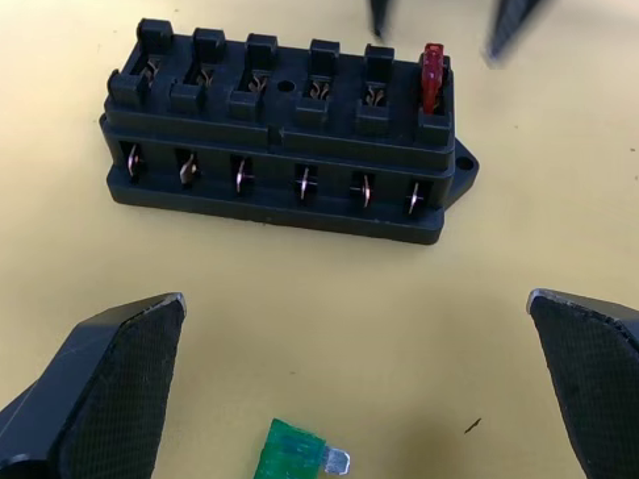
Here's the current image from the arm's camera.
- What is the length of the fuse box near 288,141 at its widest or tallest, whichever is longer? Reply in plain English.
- 101 mm or so.
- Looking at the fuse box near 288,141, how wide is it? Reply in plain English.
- My estimate is 50 mm.
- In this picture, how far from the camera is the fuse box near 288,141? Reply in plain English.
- Close to 132 mm.
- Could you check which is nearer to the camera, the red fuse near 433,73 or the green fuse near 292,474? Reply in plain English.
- The green fuse, I think.
